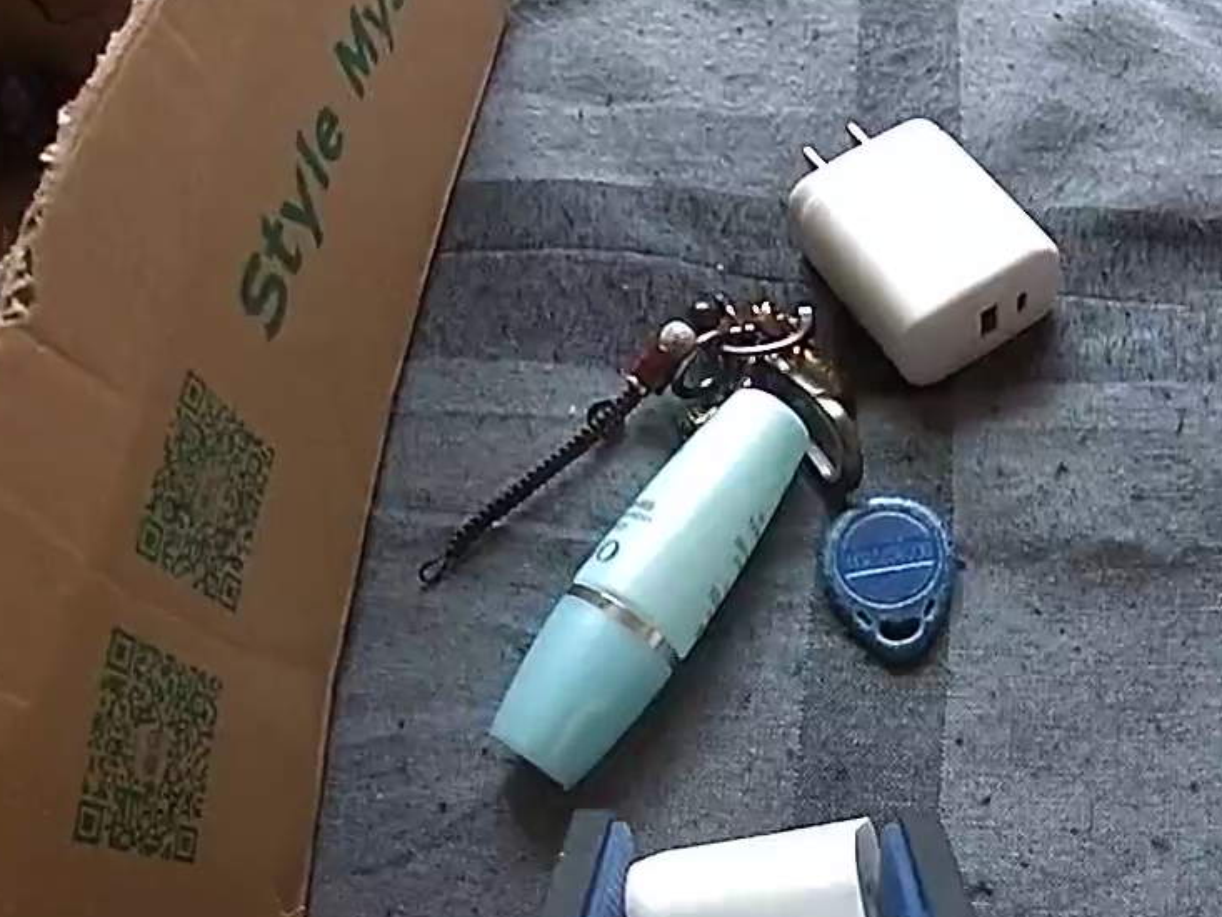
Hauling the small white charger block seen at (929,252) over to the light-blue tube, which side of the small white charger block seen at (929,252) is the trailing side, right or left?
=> Right
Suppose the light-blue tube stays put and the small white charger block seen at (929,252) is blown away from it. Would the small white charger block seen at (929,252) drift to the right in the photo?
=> Yes
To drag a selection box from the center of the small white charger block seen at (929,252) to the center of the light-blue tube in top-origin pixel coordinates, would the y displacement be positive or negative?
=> Positive
